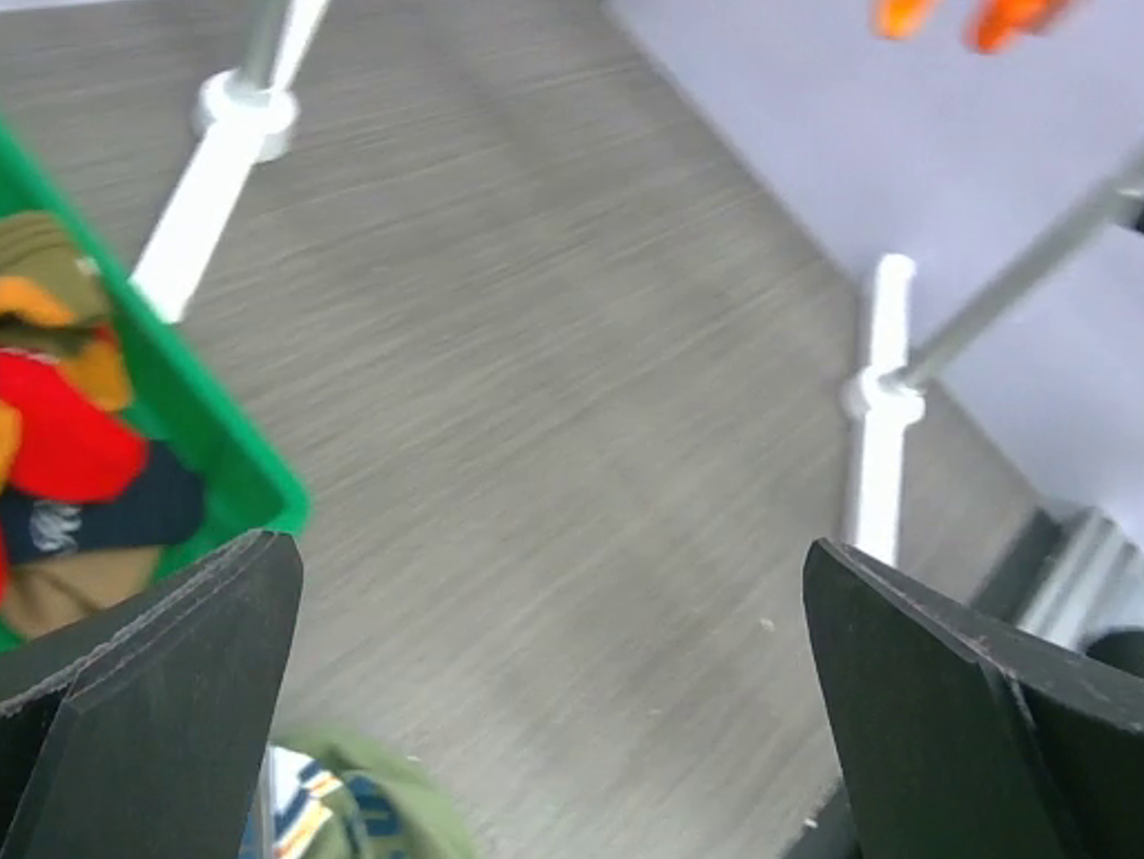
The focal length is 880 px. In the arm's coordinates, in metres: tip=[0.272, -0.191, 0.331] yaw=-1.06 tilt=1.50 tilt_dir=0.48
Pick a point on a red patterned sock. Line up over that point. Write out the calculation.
Red patterned sock: at (81, 454)
Spot straight below the gripper: (292, 835)
Offset right in the image: about -0.116 m
Offset up in the image: about 0.137 m
Image right, in the arm's axes = (cos(yaw), sin(yaw)) = (cos(-1.06), sin(-1.06)) = (0.489, -0.872)
Image up, in the arm's axes = (-sin(yaw), cos(yaw)) = (0.872, 0.489)
Move = offset right * image right + offset up * image up = -0.116 * (0.489, -0.872) + 0.137 * (0.872, 0.489) = (0.063, 0.168) m
Goal = tip + move = (0.272, -0.191) + (0.063, 0.168) = (0.335, -0.023) m
Length of the move = sqrt(0.063^2 + 0.168^2) = 0.179 m
Lined up before the move (within 0.02 m)? 0.179 >= 0.02, so no
